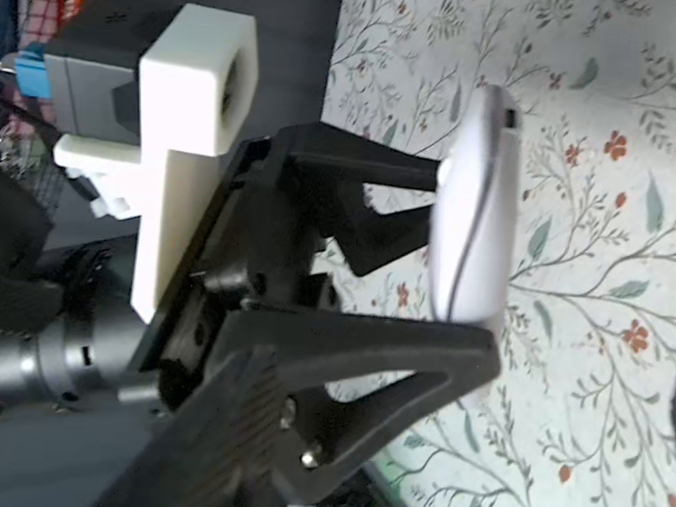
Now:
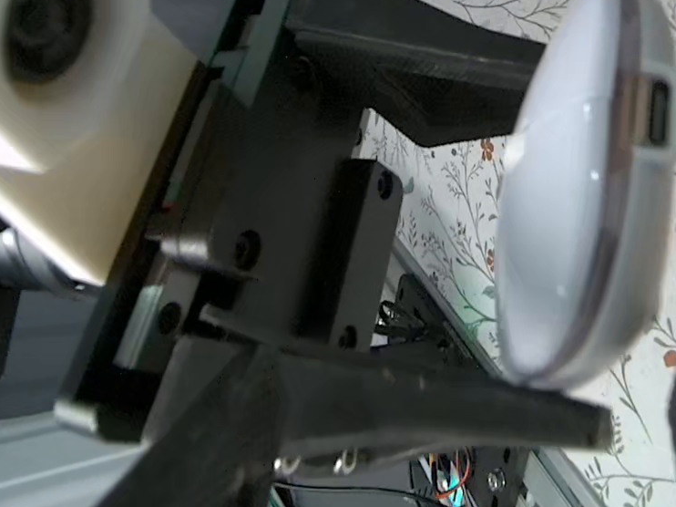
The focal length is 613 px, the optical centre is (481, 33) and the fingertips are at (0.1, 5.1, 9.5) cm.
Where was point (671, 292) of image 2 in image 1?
[560, 406]
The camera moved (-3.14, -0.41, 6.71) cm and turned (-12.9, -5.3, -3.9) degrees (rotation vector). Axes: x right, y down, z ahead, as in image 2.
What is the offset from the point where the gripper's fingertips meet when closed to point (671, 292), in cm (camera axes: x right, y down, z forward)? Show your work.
Match in image 1: (560, 406)
Lens distortion: small
With the camera's turn undone = (560, 406) rotated by (12.9, 5.3, 3.9) degrees = (589, 246)
Parallax in x = 589 - 671 = -82 px
Pixels from centre = 589 - 481 = 108 px
Depth = (focal length * move right - pixels from centre * move ahead) / parallax = (613 * (-3.14) - 108 * 6.71) / (-82) = (-1924.82 - 724.68) / (-82) = -2649.5 / (-82) = 32.3 cm
Right of the camera: about 10.0 cm
Down from the camera: about 12.7 cm
Offset = (right, down, depth) - fingertips = (10.0, 12.7, 32.3) - (0.1, 5.1, 9.5) = (9.9, 7.6, 22.8) cm
Between the fingers? no
